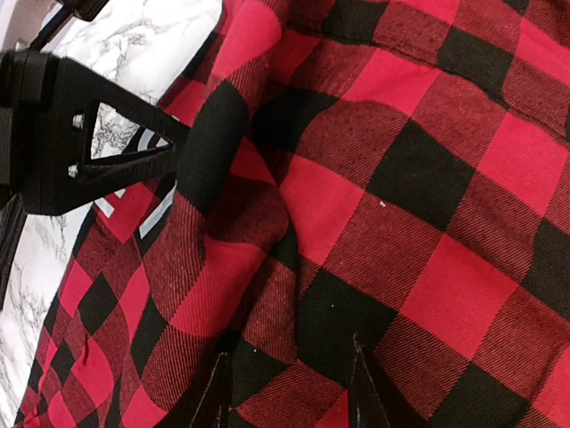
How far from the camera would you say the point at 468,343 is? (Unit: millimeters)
99 mm.
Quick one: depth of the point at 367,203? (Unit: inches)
5.1 in.
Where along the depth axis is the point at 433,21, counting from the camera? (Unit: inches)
5.3 in.
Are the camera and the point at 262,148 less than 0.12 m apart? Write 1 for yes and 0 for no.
0
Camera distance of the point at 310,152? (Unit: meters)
0.139 m.
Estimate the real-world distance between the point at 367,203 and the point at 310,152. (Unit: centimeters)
3.5 cm.
